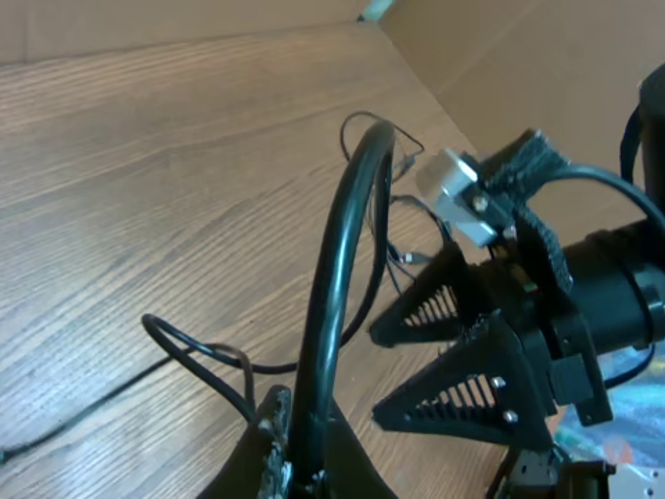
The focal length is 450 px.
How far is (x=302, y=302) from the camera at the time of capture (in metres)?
0.557

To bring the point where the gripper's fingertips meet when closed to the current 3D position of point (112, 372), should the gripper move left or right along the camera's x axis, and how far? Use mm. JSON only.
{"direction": "left", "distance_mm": 196}

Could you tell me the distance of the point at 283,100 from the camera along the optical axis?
27.79 inches

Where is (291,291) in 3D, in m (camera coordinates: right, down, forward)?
(-0.051, 0.052, 0.555)

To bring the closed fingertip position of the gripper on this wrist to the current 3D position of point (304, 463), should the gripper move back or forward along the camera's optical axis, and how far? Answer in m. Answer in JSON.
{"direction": "back", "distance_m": 0.019}

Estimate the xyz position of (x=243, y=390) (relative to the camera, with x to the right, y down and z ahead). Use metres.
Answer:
(-0.094, 0.147, 0.465)

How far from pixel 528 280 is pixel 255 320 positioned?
1.145ft

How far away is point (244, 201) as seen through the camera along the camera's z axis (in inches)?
22.65

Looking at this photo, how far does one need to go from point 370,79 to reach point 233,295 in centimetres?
56.5

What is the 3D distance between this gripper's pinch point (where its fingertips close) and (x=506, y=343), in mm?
126

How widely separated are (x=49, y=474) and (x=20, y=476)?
0.79 inches

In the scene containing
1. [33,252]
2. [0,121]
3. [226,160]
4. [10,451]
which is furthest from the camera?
[226,160]

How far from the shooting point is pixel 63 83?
1.647 feet

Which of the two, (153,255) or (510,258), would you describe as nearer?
(510,258)

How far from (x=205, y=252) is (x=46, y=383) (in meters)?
0.205

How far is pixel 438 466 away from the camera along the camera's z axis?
56.3 centimetres

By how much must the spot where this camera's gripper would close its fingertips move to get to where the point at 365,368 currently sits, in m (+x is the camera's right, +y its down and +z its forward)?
(0.047, 0.114, 0.472)

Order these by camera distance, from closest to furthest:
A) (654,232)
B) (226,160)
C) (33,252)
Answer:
(654,232), (33,252), (226,160)

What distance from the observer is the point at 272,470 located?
0.198ft

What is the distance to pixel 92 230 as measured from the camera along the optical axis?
44.8cm

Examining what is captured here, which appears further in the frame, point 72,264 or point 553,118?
point 553,118

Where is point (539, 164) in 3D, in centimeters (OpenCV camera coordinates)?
(8.8, -3.6, 19.7)

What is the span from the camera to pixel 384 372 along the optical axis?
1.909ft

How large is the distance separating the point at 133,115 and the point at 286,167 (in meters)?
0.212

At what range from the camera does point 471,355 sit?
202mm

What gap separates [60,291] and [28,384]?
0.087 metres

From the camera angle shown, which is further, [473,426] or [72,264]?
[72,264]
